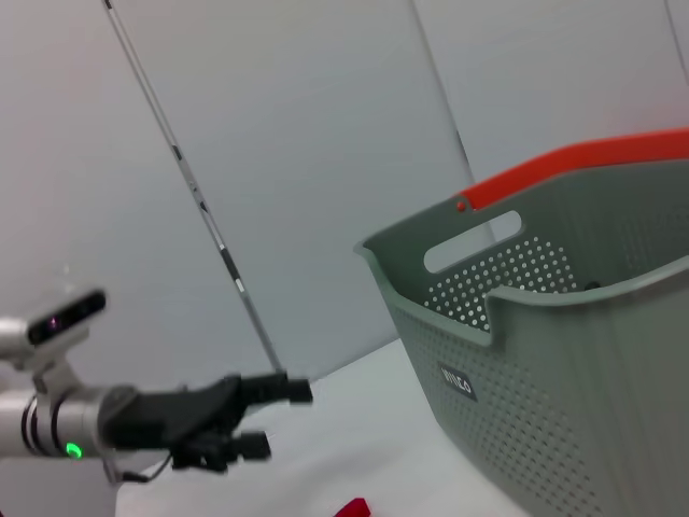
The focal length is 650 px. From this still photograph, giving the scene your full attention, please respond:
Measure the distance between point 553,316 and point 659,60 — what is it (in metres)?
0.38

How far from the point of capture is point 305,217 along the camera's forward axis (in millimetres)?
872

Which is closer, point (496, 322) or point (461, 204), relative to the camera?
point (496, 322)

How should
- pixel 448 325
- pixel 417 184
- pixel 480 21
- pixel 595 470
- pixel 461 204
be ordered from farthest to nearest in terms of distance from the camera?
pixel 417 184 → pixel 480 21 → pixel 461 204 → pixel 448 325 → pixel 595 470

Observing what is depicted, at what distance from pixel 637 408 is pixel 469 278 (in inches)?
13.58

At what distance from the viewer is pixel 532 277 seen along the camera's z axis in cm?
67.4

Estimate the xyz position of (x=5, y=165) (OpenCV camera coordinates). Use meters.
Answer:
(-0.400, -0.110, 0.764)

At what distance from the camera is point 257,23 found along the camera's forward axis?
82.1cm

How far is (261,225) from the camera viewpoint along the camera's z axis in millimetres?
857

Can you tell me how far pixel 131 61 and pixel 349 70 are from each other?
271 millimetres

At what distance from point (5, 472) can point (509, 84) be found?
783 millimetres

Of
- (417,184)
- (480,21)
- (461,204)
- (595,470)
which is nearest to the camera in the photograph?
(595,470)

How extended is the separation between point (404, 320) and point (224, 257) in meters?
0.37

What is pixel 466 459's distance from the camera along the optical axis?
1.884ft

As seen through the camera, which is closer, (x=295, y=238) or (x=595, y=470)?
(x=595, y=470)

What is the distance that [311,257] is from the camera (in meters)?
0.88

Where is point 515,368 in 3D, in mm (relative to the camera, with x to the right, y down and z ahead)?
(94, 62, 375)

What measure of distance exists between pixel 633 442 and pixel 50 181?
0.70 meters

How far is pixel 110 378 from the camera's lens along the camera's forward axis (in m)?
0.83

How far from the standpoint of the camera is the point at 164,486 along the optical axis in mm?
768

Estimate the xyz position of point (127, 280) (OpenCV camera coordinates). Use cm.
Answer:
(-28.0, 2.5, 82.0)

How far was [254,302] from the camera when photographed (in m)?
0.87

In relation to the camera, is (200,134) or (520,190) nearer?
(520,190)
